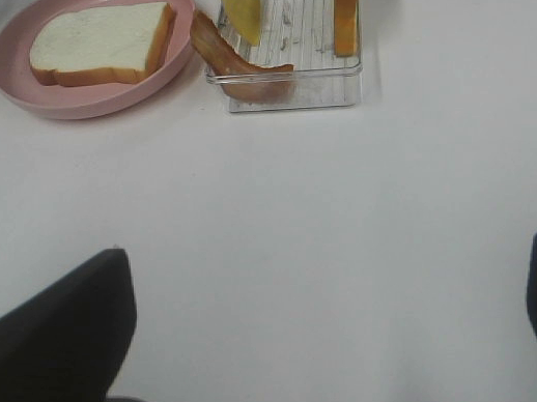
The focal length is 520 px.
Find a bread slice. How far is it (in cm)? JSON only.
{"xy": [97, 46], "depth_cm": 50.9}
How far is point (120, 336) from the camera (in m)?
0.112
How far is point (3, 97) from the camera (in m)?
0.516
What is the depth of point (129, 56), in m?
0.496
